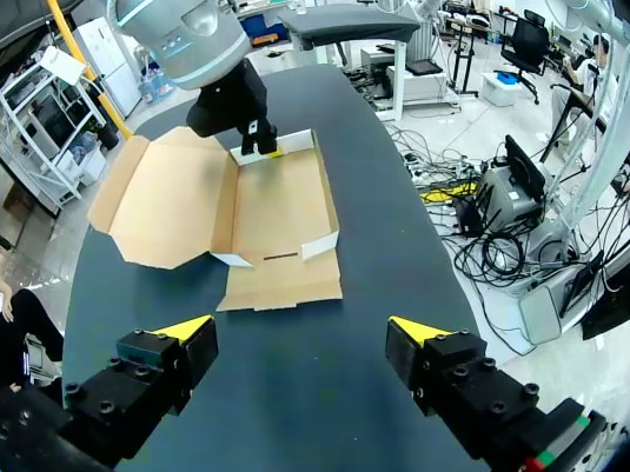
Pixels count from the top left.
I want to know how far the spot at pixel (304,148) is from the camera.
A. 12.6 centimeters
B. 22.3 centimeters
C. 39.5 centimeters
C
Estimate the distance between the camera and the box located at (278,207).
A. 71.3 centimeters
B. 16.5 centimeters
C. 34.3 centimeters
C
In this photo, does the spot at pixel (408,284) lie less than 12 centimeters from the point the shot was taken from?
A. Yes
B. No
B
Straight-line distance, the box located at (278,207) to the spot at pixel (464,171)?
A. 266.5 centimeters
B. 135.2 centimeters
B
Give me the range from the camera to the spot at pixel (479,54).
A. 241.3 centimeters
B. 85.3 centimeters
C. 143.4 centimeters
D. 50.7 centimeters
A
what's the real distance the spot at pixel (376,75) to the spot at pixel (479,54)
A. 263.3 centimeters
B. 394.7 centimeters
A
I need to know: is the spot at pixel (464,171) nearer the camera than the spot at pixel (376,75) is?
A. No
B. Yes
B
